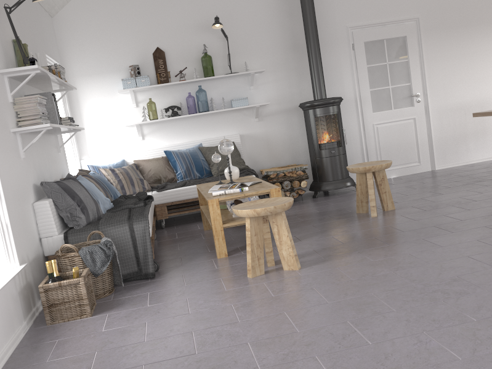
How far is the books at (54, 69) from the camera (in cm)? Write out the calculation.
Endpoints: (41, 67), (64, 69)
Physical size ≈ 22.2 cm
Size in pixels = √((64 − 41)² + (69 − 67)²) = 23 px
Focal length ≈ 550 px
Distance = focal length × physical size / size in pixels = 550 × 22.2 / 23 = 530.9 cm
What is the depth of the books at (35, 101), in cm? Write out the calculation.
Endpoints: (13, 100), (46, 100)
Physical size ≈ 24.9 cm
Size in pixels = 46 − 13 = 33 px
Distance = focal length × physical size / size in pixels = 550 × 24.9 / 33 = 415.0 cm
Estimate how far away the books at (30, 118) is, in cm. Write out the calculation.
Endpoints: (16, 119), (48, 117)
Physical size ≈ 24.1 cm
Size in pixels = √((48 − 16)² + (119 − 117)²) = 32 px
Distance = focal length × physical size / size in pixels = 550 × 24.1 / 32 = 414.2 cm
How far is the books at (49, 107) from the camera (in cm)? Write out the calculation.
Endpoints: (45, 92), (59, 123)
Physical size ≈ 27.6 cm
Size in pixels = √((59 − 45)² + (123 − 92)²) = 34 px
Distance = focal length × physical size / size in pixels = 550 × 27.6 / 34 = 446.5 cm
